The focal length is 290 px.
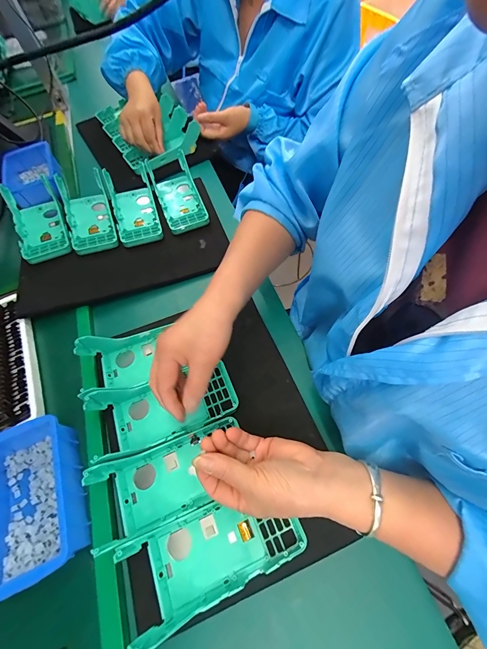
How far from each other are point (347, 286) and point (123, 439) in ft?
1.038

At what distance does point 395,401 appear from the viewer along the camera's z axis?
0.201 metres

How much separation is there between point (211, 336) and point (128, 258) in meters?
0.302

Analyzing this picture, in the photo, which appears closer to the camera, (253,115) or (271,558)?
(271,558)

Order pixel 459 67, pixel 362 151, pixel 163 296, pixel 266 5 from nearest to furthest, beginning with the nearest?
1. pixel 459 67
2. pixel 362 151
3. pixel 163 296
4. pixel 266 5

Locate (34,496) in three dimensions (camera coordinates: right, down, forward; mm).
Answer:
(-239, 196, 329)

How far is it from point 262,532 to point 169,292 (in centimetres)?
36.5

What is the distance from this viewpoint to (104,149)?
84.3cm

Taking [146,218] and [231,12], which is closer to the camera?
[146,218]

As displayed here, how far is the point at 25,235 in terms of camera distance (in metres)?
0.510

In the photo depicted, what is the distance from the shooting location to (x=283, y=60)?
595 mm

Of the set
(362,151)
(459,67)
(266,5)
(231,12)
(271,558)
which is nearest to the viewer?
(459,67)

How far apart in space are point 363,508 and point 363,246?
222mm

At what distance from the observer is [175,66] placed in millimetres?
716

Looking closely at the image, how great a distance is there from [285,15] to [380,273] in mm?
632

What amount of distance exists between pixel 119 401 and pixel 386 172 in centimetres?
38.1

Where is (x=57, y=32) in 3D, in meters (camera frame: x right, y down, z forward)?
(-0.722, -1.131, 1.116)

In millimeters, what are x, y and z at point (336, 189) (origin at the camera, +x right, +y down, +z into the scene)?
(82, -118, 253)

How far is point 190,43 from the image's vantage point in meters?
0.700

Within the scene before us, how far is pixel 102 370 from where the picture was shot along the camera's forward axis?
0.402 m

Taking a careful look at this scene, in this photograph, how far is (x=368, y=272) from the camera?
24.3 cm

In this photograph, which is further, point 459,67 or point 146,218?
point 146,218

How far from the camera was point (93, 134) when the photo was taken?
0.792 m
